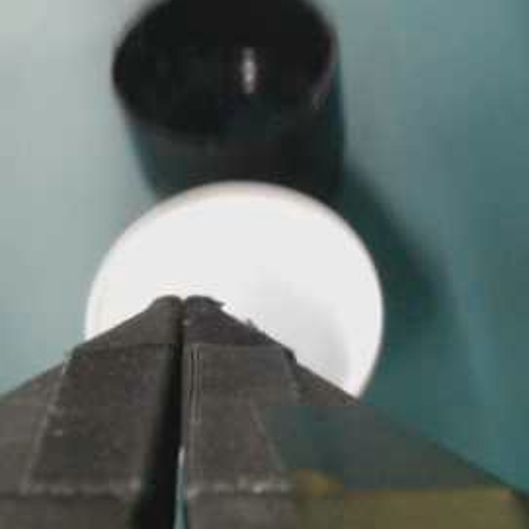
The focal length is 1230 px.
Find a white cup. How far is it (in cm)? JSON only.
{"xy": [239, 280], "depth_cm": 36.0}
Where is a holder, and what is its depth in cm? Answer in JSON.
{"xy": [223, 77], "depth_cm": 42.2}
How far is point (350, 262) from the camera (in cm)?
33.1
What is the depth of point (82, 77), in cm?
46.4
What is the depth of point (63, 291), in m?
0.415
